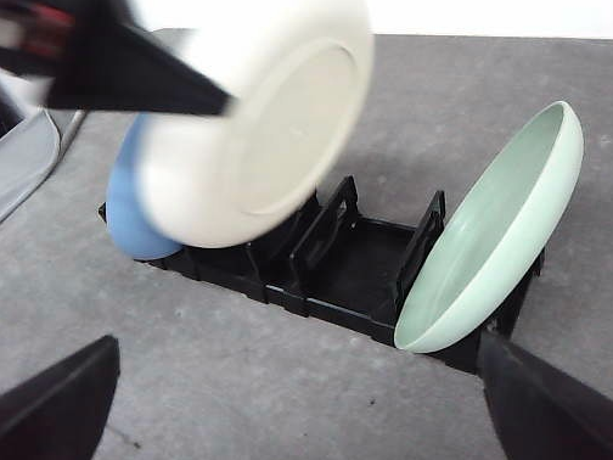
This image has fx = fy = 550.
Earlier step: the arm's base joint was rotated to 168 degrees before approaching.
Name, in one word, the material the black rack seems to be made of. Plastic
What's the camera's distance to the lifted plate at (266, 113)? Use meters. 0.323
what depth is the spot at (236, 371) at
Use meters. 0.474
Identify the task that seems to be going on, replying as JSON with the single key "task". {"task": "handling dishes at a dish rack"}
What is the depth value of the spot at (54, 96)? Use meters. 0.234
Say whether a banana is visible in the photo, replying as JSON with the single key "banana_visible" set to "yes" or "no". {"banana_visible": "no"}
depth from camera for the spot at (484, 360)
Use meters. 0.123
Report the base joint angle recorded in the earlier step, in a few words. 168 degrees
